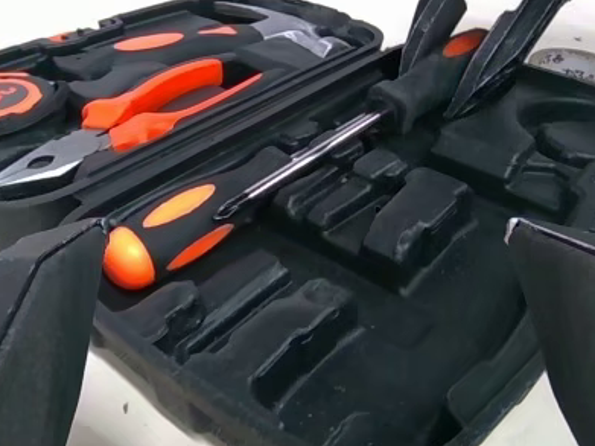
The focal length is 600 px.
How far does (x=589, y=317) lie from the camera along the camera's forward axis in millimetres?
82

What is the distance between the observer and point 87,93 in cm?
27.2

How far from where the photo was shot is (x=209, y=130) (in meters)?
0.239

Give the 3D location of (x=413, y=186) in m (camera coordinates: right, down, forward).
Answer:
(0.041, -0.013, 0.217)

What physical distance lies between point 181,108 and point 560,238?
21.0cm

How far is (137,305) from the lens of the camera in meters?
0.166

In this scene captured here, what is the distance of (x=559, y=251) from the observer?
90 millimetres

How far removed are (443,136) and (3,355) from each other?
216mm

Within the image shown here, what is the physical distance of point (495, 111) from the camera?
26.6 centimetres

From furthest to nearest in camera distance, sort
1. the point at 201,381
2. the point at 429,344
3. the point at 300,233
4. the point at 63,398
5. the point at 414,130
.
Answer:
the point at 414,130 > the point at 300,233 > the point at 429,344 > the point at 201,381 > the point at 63,398

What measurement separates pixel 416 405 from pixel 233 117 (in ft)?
0.457

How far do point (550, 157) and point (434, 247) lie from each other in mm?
87

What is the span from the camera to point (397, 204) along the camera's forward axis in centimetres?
20.8

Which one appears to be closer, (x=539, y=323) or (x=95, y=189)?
(x=539, y=323)

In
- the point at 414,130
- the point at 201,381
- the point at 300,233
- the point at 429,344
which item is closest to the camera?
the point at 201,381

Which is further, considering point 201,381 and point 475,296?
point 475,296

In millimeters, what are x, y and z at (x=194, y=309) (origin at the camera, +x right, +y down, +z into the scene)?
(-28, 24, 164)

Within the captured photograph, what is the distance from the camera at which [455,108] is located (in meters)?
0.269

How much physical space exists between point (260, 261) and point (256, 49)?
0.539ft

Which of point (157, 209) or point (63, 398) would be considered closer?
point (63, 398)

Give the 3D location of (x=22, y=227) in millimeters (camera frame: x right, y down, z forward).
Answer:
(-93, 2, 197)

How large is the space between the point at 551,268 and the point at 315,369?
9.0cm

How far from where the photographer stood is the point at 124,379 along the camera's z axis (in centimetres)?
16.2
